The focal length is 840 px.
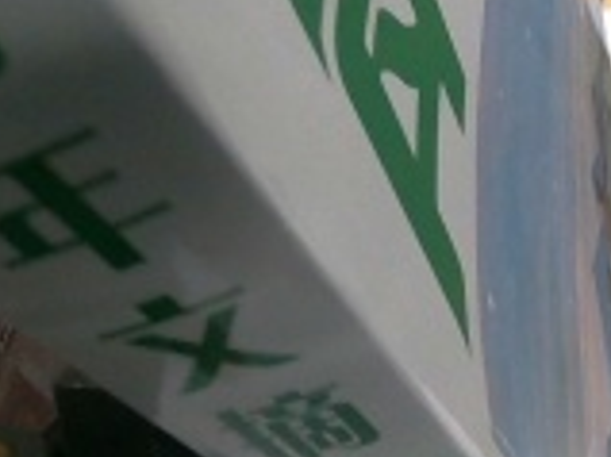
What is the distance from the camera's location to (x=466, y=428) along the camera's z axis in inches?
2.30

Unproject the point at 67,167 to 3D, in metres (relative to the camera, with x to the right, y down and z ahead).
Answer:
(-0.009, -0.002, 0.037)

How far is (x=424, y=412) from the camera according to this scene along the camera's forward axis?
0.051 metres

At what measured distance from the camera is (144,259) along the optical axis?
42 mm

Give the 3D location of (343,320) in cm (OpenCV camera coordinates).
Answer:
(0.2, 0.5, 4.5)

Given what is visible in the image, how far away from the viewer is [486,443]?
6.6cm

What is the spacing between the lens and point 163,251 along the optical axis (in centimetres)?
4.4

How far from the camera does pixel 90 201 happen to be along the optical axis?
0.040 metres

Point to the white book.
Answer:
(267, 190)

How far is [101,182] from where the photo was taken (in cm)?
3.8

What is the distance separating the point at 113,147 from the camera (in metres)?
0.037
